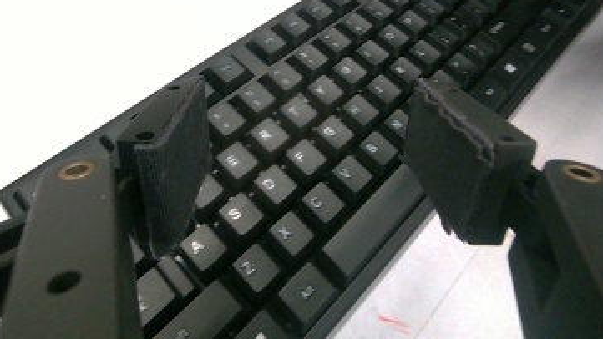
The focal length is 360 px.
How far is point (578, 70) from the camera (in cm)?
22.9
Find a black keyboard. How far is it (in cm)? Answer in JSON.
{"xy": [311, 204], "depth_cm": 14.9}
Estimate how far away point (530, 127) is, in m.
0.20
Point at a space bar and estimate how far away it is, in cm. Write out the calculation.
Location: (366, 231)
Endpoints: (357, 210), (387, 237)
Apparent size = sqrt((387 - 357)**2 + (237 - 210)**2) = 40 px
True size ~ 1.6 cm
Depth = focal length * true size / apparent size = 360 * 1.6 / 40 = 14.4 cm
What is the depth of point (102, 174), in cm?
7.4
